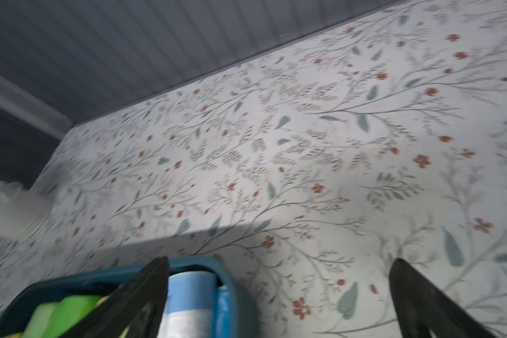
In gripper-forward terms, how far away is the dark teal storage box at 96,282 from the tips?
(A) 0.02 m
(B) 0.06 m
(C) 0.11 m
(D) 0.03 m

C

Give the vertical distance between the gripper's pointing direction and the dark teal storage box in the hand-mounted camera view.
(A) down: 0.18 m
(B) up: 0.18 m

A

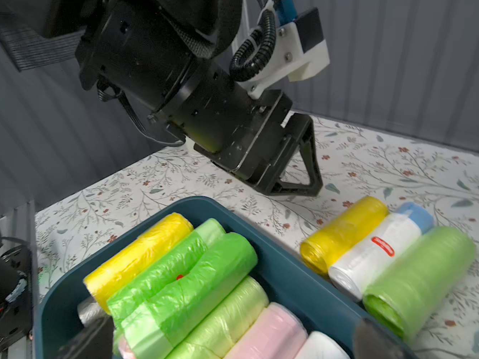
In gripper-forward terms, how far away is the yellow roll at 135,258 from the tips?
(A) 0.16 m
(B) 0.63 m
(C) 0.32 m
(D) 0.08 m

A

